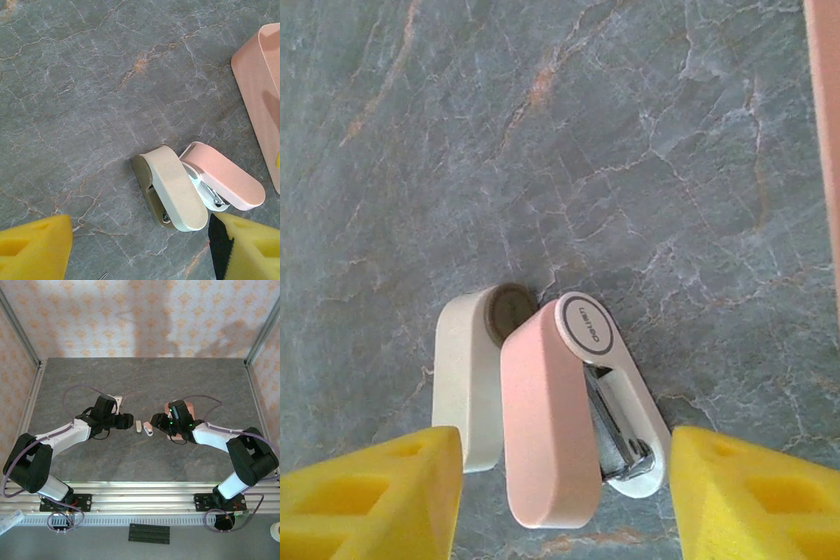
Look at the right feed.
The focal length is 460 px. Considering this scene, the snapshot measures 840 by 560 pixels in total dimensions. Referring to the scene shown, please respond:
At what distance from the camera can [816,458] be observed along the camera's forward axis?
0.377 feet

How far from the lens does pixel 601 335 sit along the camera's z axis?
14.6cm

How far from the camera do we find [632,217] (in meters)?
0.150

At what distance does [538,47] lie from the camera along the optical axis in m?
0.177

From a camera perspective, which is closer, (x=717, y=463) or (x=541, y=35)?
(x=717, y=463)

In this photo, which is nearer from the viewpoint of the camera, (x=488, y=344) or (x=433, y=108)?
(x=488, y=344)

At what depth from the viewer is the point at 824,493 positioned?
6.5cm

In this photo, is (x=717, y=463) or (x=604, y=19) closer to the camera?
(x=717, y=463)

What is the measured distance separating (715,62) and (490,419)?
0.131 meters

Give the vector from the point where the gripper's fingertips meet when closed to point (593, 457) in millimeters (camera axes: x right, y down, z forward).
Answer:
(7, 13, 27)

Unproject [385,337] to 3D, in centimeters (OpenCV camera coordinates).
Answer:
(-10.1, 3.3, 26.5)

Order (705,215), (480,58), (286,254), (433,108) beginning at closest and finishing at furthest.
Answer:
(705,215)
(480,58)
(433,108)
(286,254)

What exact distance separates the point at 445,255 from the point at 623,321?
10.5 cm

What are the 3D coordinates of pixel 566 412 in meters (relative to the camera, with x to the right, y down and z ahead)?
(0.002, 0.036, 0.124)

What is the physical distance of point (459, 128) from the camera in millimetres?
212

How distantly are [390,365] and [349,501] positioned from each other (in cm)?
20.1

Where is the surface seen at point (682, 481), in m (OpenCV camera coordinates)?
(0.023, 0.037, 0.084)

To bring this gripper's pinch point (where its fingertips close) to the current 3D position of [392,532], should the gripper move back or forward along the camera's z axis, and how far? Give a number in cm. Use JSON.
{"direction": "back", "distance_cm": 3.5}

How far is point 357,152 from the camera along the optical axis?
0.932 ft

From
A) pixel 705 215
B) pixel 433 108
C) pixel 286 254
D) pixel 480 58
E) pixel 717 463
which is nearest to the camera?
pixel 717 463

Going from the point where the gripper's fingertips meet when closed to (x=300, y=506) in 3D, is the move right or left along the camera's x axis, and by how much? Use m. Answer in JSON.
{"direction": "left", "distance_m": 0.037}

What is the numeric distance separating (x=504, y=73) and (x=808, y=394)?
0.163 meters

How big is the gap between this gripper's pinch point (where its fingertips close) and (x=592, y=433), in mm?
33

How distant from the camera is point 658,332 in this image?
14.5 cm

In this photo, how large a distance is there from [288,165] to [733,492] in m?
0.407

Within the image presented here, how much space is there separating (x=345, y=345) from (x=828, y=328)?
28.6cm

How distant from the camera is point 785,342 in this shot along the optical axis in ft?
0.391
